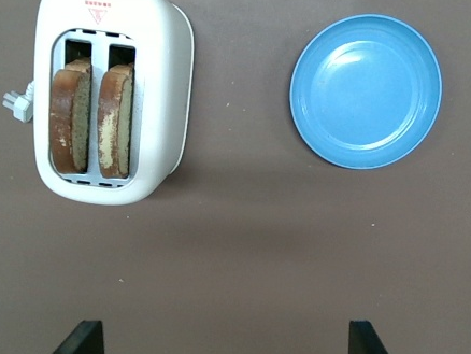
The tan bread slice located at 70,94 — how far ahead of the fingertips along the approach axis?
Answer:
Close to 20.8 cm.
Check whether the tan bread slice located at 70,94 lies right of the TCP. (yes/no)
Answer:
No
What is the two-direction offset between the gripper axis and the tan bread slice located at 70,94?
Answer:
It's 15.0 cm to the left and 11.2 cm up.
